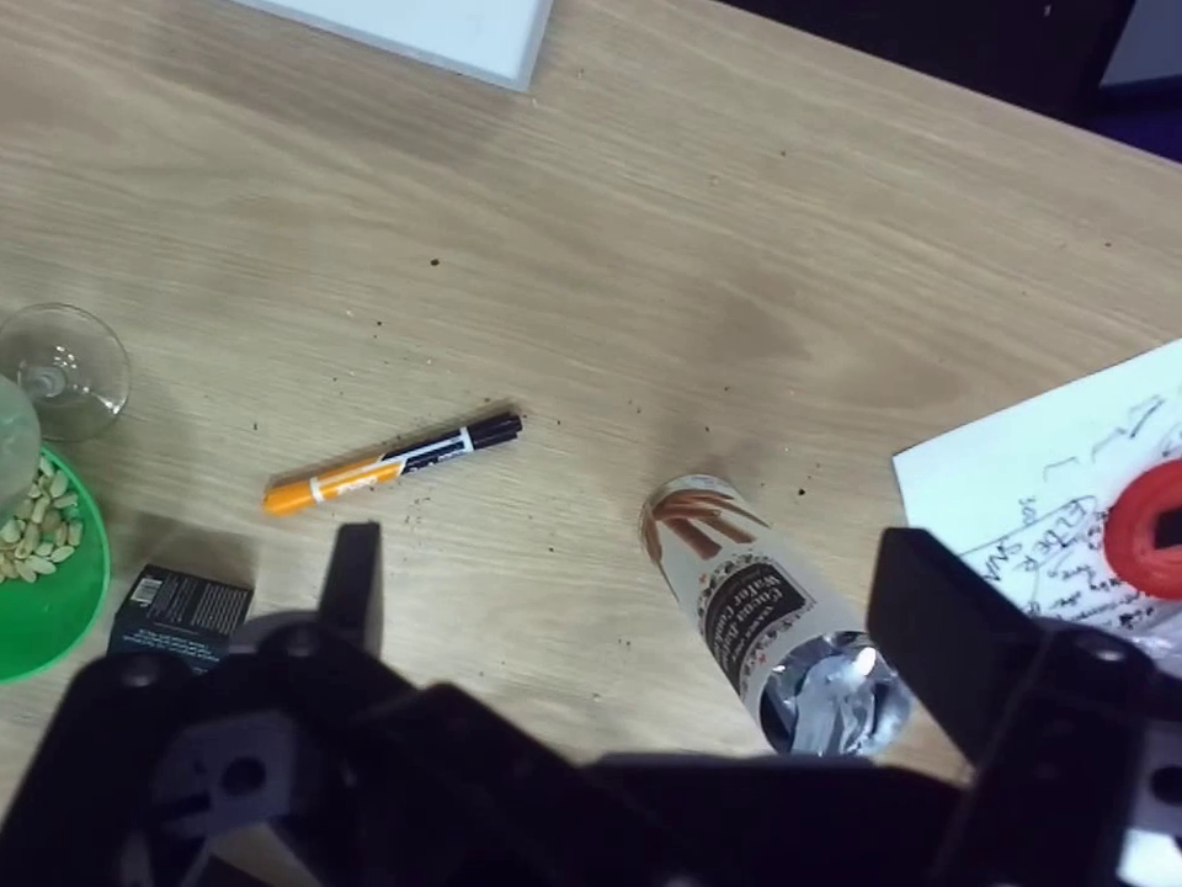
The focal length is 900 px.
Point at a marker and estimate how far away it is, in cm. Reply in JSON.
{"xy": [298, 494], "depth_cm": 52.9}
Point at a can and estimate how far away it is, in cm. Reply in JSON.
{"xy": [818, 685], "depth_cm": 35.5}
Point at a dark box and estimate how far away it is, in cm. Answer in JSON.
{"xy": [184, 611], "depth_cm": 51.4}
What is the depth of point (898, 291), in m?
0.525
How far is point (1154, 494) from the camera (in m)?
0.551
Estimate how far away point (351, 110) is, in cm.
48.5
